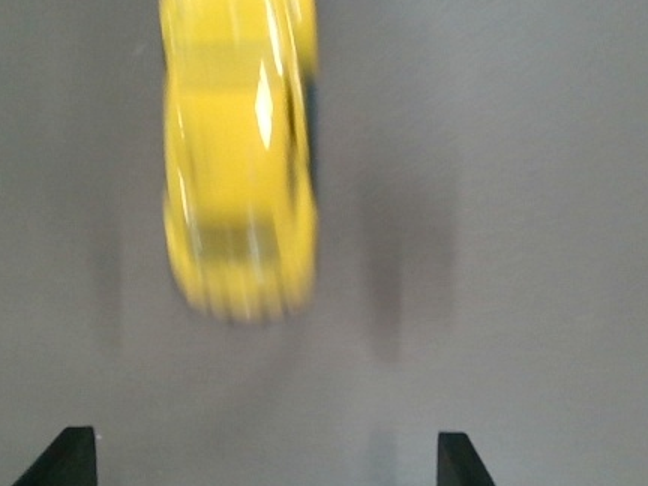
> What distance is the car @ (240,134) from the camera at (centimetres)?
The camera is 14.6 centimetres from the car @ (240,134).
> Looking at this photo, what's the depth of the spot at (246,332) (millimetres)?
Estimated at 193 millimetres.
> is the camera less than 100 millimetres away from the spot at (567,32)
No.
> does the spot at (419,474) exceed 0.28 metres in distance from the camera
No.
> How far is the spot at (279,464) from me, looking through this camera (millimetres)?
About 195 millimetres from the camera.
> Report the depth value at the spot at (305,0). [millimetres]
Roughly 160 millimetres from the viewpoint.
